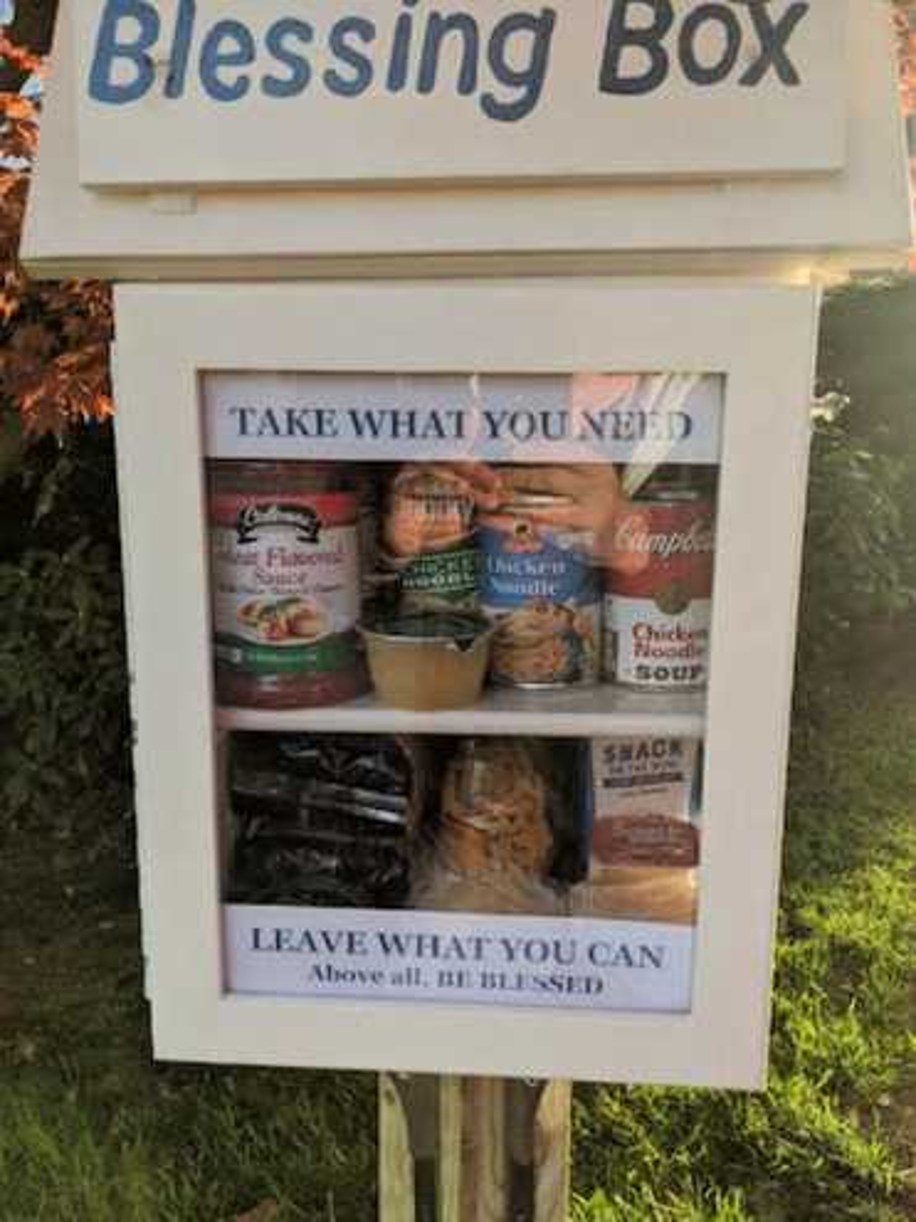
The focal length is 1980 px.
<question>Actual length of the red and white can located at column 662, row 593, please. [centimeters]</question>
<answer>10.5 centimeters</answer>
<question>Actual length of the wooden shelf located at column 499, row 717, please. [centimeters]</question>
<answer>25.1 centimeters</answer>
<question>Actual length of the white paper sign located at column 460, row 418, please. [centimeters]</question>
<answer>25.7 centimeters</answer>
